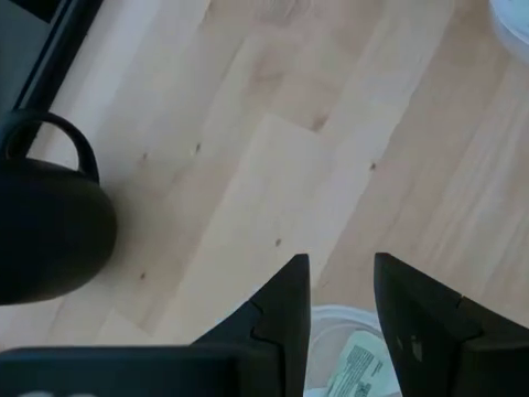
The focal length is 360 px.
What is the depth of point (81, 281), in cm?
25.7
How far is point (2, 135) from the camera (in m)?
0.225
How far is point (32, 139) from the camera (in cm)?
33.4
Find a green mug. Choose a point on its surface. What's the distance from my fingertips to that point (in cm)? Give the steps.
Where the fingertips would meet: pixel (339, 264), depth: about 11.0 cm
Green mug: pixel (28, 232), depth: about 21.4 cm
Forward = object depth - fingertip depth = 21.4 - 11.0 = 10.4 cm
Right of the fingertips: about -17.8 cm
Down from the fingertips: about -0.1 cm
Straight-line distance = sqrt(forward^2 + right^2 + down^2) = sqrt(10.4^2 + (-17.8)^2 + (-0.1)^2) = 20.6 cm
